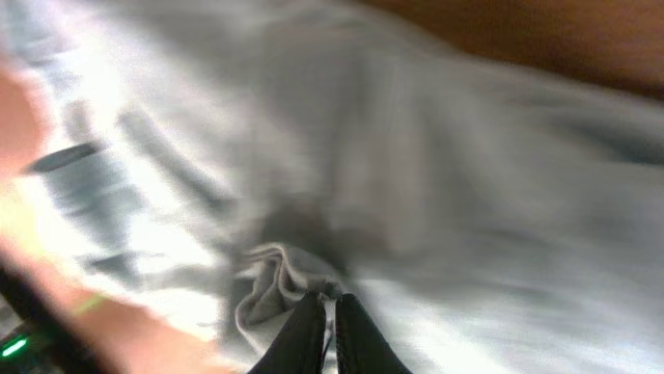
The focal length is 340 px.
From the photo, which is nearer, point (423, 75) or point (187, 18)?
point (423, 75)

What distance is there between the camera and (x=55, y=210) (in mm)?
189

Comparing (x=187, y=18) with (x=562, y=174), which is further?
(x=187, y=18)

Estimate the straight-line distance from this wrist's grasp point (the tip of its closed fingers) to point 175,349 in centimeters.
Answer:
19.7

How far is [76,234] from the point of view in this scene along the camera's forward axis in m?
0.196

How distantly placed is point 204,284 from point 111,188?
9.0 centimetres

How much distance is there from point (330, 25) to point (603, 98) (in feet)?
0.255

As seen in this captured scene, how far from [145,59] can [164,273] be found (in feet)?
0.360

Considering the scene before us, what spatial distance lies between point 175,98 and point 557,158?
14.8 cm

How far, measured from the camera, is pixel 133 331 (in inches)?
10.48

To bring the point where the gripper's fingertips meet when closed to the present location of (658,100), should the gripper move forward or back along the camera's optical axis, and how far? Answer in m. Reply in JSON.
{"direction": "back", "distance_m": 0.019}

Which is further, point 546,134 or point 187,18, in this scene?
point 187,18

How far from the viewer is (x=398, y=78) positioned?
10.0 centimetres

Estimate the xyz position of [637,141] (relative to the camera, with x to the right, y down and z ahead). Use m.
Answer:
(0.072, -0.010, 0.078)

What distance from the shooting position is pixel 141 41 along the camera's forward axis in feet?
0.501

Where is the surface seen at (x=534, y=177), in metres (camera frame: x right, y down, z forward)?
(0.055, -0.002, 0.090)

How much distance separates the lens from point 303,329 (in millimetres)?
70

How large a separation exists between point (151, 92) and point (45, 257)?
282 millimetres

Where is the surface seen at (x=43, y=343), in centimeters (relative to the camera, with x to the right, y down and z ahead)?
(-28.6, 15.7, 33.4)

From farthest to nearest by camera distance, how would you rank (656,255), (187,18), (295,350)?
(187,18)
(656,255)
(295,350)

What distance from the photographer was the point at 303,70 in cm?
11.9

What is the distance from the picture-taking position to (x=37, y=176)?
18.2cm

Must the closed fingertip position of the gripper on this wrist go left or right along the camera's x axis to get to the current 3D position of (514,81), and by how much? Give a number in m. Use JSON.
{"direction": "right", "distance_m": 0.048}

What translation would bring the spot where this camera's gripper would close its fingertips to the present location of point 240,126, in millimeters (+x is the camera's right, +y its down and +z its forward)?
(-36, -59, 44)

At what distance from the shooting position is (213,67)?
5.47 inches

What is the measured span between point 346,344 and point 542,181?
0.067 m

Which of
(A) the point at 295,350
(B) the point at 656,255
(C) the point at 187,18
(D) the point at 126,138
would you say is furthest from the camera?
(D) the point at 126,138
